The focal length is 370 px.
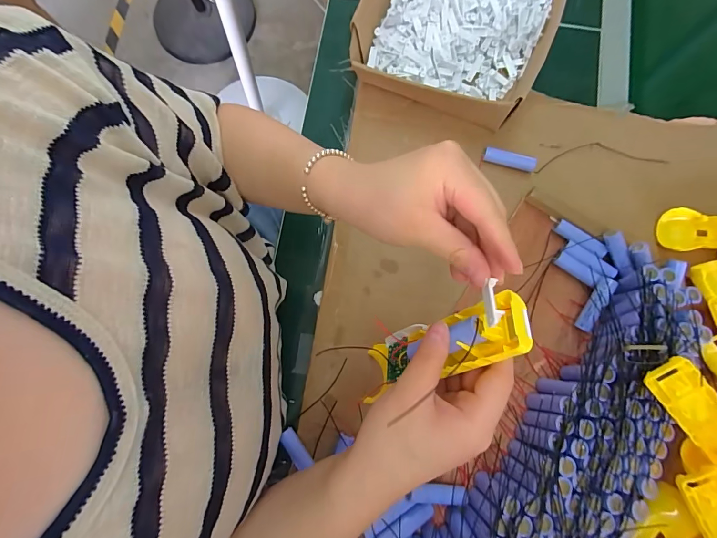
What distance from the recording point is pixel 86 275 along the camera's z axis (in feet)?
0.628

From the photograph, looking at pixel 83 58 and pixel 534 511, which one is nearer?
pixel 83 58

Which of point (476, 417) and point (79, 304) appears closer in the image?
point (79, 304)

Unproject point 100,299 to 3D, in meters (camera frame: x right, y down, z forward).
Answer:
(-0.137, 0.016, 0.195)

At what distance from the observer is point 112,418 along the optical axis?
0.617 ft

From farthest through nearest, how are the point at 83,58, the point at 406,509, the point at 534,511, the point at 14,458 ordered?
the point at 406,509 > the point at 534,511 > the point at 83,58 > the point at 14,458

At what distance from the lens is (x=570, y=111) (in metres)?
0.503

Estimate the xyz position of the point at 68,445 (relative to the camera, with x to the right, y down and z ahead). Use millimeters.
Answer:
(-134, 81, 169)

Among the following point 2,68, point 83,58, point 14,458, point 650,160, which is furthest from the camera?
point 650,160

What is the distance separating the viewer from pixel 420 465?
0.226 meters

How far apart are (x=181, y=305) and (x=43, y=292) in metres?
0.070

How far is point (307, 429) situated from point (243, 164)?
11.65 inches

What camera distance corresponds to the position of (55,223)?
0.616 feet

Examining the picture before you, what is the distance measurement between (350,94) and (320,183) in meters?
0.313

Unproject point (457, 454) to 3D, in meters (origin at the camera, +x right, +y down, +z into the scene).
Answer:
(0.060, 0.111, 0.221)

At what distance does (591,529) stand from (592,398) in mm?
115

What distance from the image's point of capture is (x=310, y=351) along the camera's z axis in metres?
0.454

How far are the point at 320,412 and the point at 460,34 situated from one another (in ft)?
1.690

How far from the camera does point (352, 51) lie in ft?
1.483

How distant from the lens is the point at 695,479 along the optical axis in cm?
33.7

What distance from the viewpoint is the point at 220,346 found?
10.22 inches

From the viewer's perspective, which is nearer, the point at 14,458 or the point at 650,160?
the point at 14,458

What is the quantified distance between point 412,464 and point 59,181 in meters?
0.256
